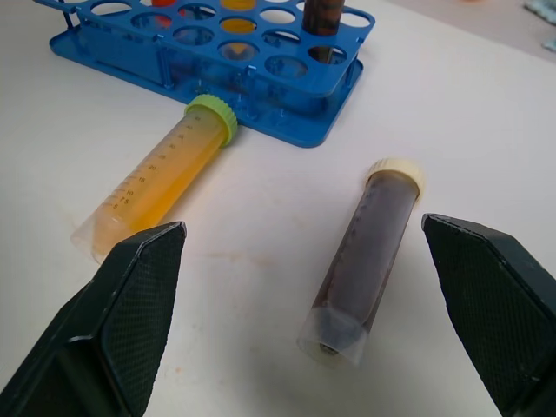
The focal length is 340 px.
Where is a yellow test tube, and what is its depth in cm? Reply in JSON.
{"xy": [137, 204], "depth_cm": 17.8}
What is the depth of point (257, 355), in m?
0.156
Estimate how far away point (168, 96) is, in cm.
26.4
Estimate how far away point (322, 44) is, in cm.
25.0
